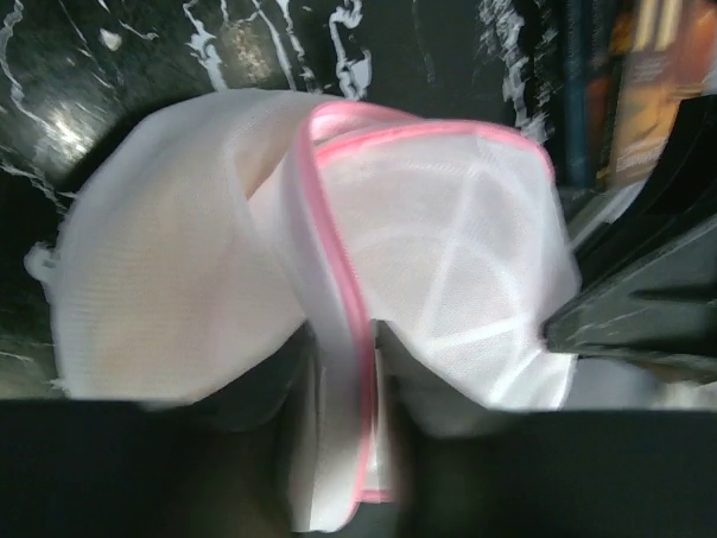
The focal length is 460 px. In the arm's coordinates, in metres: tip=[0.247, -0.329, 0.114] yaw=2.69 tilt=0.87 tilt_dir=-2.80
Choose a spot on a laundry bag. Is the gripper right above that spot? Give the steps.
Laundry bag: pixel (156, 298)
Where the gripper would land: (214, 260)
Error right in the image ~ -0.043 m
Error up in the image ~ 0.005 m (measured in the arm's xy plane; from this camera angle, the point appears below the landing spot)
Image right, in the arm's axes = (cos(yaw), sin(yaw)) = (cos(2.69), sin(2.69)) = (-0.900, 0.436)
Image up, in the arm's axes = (-sin(yaw), cos(yaw)) = (-0.436, -0.900)
Move = error right * image right + error up * image up = -0.043 * (-0.900, 0.436) + 0.005 * (-0.436, -0.900) = (0.037, -0.023) m
Goal = tip + move = (0.247, -0.329) + (0.037, -0.023) = (0.284, -0.352) m
Length of the move = sqrt(0.037**2 + (-0.023)**2) = 0.044 m
Lined up (within 0.02 m)? 0.044 >= 0.02, so no
